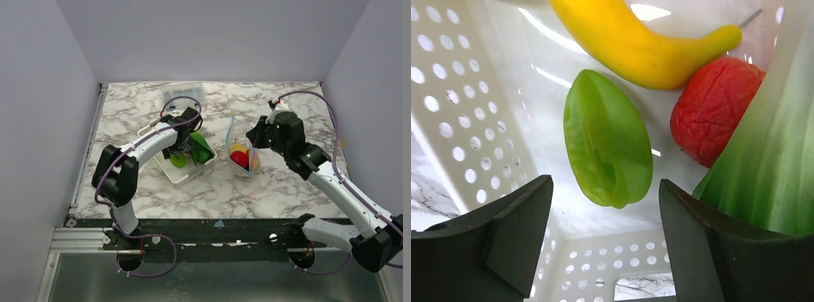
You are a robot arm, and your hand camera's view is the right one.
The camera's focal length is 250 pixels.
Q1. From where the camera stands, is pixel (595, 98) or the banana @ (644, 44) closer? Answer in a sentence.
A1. Out of pixel (595, 98) and the banana @ (644, 44), closest to the camera is the banana @ (644, 44).

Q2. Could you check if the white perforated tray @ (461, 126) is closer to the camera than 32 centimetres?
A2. yes

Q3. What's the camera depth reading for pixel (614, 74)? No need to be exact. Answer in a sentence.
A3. Looking through the camera, pixel (614, 74) is about 18 centimetres away.

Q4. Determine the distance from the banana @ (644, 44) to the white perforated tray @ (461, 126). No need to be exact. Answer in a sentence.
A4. The banana @ (644, 44) and the white perforated tray @ (461, 126) are 12 centimetres apart.

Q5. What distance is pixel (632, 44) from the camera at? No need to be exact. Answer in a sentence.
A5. The distance from the camera to pixel (632, 44) is 13 centimetres.

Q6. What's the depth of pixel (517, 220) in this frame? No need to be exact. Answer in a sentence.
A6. Looking through the camera, pixel (517, 220) is about 10 centimetres away.

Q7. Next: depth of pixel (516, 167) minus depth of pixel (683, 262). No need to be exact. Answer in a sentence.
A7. Depth-wise, pixel (516, 167) exceeds pixel (683, 262) by 10 centimetres.

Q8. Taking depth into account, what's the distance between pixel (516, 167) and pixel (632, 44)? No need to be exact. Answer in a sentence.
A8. Pixel (516, 167) and pixel (632, 44) are 13 centimetres apart.

